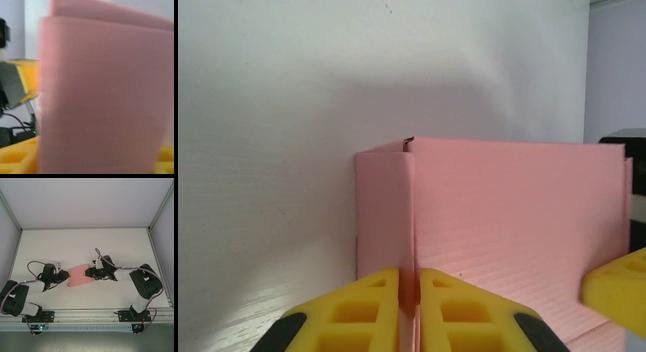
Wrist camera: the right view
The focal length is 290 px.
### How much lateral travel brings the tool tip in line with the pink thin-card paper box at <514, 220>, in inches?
1.6 in to the right

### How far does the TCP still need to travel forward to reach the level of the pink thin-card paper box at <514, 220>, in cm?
2.9 cm

